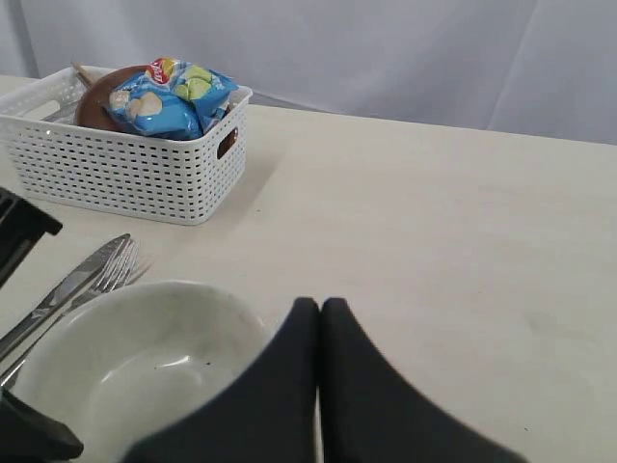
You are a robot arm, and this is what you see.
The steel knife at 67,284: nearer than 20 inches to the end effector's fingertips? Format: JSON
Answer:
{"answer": true}
